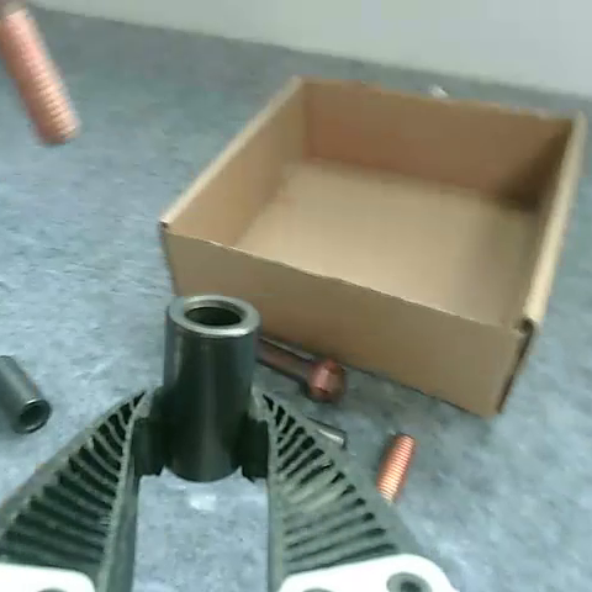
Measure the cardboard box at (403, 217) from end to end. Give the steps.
True span ≈ 15.6 cm
Edge pixels: (224, 150), (552, 273)
Span in pixels = sqrt((552 - 224)^2 + (273 - 150)^2) = 350 px
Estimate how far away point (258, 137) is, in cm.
29.3
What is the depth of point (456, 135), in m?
0.30
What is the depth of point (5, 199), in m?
0.36
